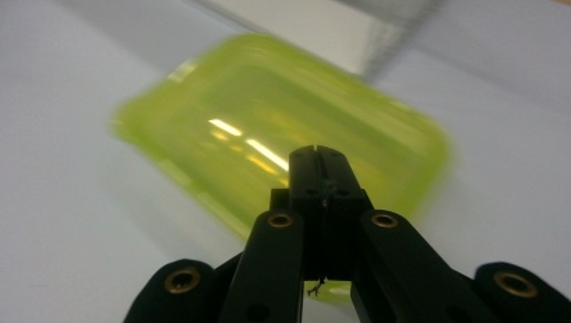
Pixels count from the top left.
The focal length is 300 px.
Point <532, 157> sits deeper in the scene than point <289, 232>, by 14cm.
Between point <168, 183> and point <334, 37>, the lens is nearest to point <168, 183>.
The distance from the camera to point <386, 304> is 6cm.
